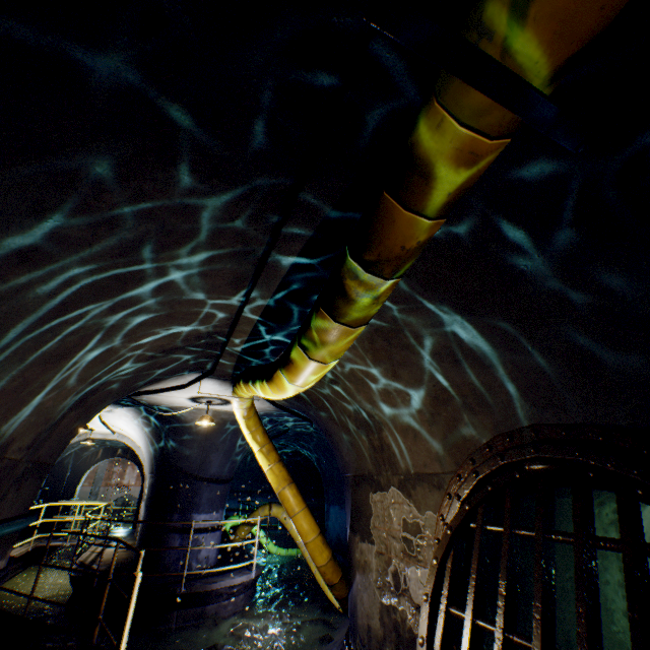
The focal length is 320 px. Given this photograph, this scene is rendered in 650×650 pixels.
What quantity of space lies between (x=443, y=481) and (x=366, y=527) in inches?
80.9

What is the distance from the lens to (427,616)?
2971 mm

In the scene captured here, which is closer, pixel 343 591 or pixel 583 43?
pixel 583 43

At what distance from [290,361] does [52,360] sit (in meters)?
1.92

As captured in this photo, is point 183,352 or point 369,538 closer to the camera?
point 183,352

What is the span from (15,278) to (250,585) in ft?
31.9

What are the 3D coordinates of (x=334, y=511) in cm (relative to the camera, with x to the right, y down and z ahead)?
(39, 759, 1323)

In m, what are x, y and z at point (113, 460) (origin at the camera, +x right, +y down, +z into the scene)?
(-20.14, 12.89, 30.91)

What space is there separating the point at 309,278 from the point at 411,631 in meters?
4.44

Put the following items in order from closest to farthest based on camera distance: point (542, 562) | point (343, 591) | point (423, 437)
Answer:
1. point (542, 562)
2. point (423, 437)
3. point (343, 591)

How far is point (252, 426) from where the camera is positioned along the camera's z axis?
6820 mm

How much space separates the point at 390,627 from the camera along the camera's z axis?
4.30 meters

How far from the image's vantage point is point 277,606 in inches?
322

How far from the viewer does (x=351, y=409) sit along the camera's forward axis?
5.15 m

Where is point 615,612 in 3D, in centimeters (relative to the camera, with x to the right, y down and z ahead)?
(358, 354, 400)

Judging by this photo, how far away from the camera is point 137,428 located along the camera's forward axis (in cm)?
938

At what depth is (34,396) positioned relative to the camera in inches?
110

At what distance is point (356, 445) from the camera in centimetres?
542

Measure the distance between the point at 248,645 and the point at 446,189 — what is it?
8708 mm

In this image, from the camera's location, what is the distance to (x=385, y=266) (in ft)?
6.39

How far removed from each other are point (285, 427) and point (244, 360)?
22.8ft

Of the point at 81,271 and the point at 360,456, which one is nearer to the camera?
the point at 81,271

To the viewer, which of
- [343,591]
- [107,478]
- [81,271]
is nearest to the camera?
[81,271]
